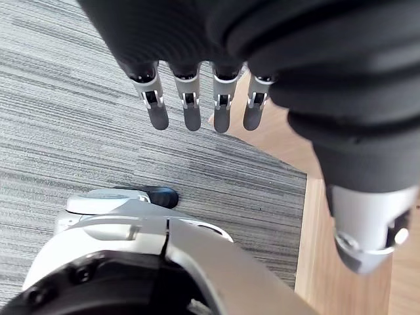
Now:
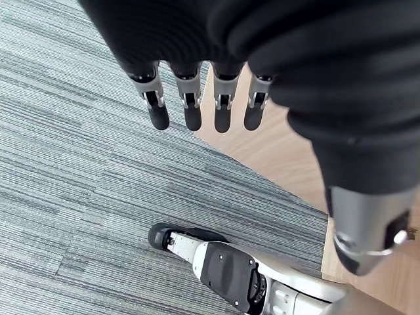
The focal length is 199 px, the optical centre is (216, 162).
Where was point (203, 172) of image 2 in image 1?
[215, 151]
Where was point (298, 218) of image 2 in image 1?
[287, 179]
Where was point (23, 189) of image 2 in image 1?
[75, 178]
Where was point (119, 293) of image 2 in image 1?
hidden
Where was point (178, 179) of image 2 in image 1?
[196, 158]
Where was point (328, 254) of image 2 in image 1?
[308, 202]
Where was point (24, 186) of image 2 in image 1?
[75, 175]
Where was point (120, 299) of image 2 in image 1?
hidden
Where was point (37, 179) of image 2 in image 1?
[84, 168]
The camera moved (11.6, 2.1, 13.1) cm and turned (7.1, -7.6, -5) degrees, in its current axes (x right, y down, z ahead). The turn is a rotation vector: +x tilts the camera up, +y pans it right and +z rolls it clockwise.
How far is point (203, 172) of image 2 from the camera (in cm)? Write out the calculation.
Match in image 1: (215, 151)
Lens distortion: small
With the camera's turn undone = (215, 151) rotated by (-7.1, 7.6, 5) degrees = (241, 177)
Shift in x = 241 - 203 = 38 px
Pixels from centre = 241 - 216 = 25 px
Depth = (focal length × move right - pixels from centre × move ahead) / shift = (199 × 11.6 - 25 × 13.1) / 38 = (2308.4 - 327.5) / 38 = 1980.9 / 38 = 52.1 cm
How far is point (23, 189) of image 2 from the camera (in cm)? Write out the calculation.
Match in image 1: (75, 178)
Lens distortion: small
With the camera's turn undone = (75, 178) rotated by (-7.1, 7.6, 5) degrees = (108, 190)
Shift in x = 108 - 23 = 85 px
Pixels from centre = 108 - 216 = -108 px
Depth = (focal length × move right - pixels from centre × move ahead) / shift = (199 × 11.6 - (-108) × 13.1) / 85 = (2308.4 - (-1414.8)) / 85 = 3723.2 / 85 = 43.8 cm
